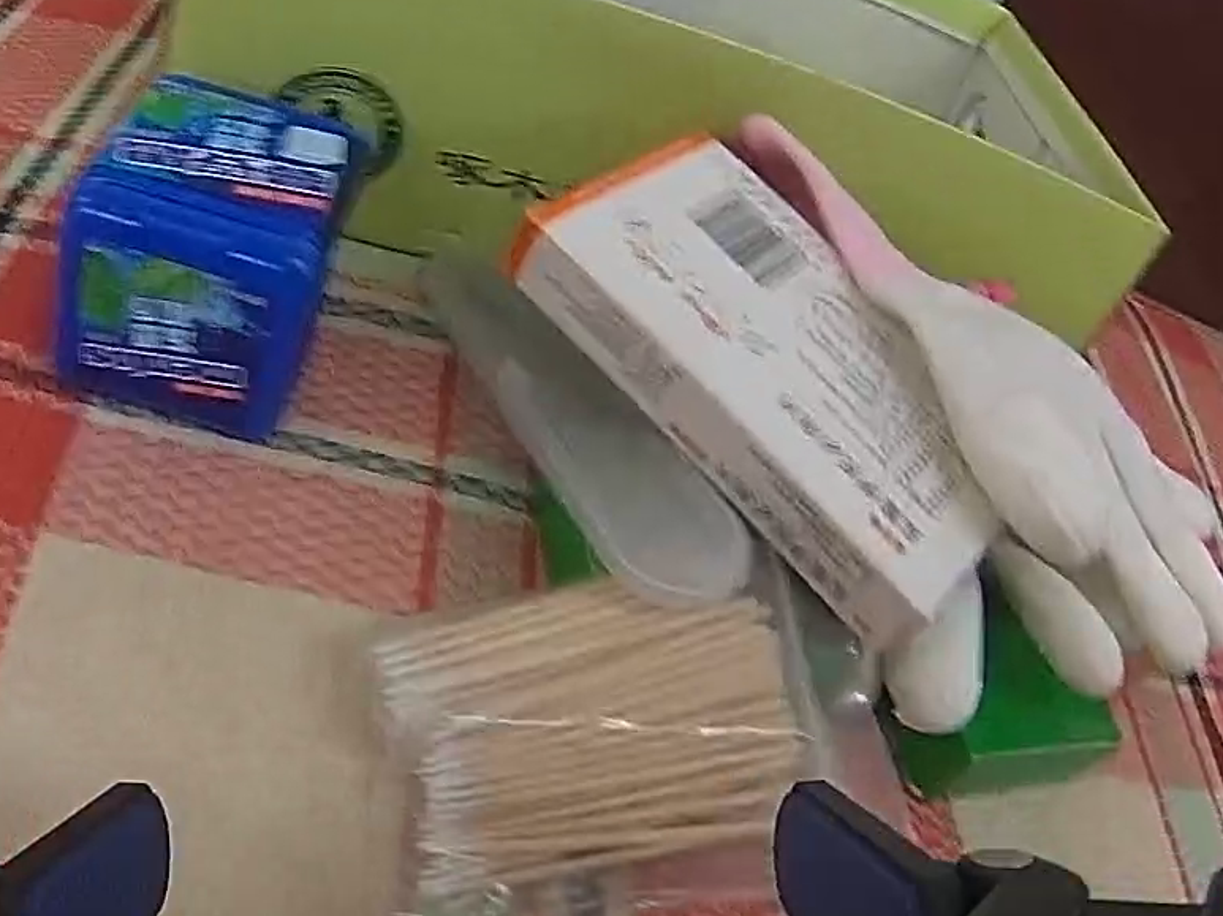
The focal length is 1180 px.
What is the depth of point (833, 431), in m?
0.226
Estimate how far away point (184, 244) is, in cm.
21.7
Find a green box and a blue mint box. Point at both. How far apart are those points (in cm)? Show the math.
Green box: at (526, 2), depth ~ 25.6 cm
Blue mint box: at (200, 230), depth ~ 21.6 cm
Offset in the image plane ~ 9.1 cm
Depth offset = 25.6 - 21.6 = 4.0 cm
Straight-line distance = sqrt(offset in the image plane**2 + depth offset**2) = sqrt(9.1**2 + 4.0**2) = 9.9 cm
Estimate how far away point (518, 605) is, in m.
0.212
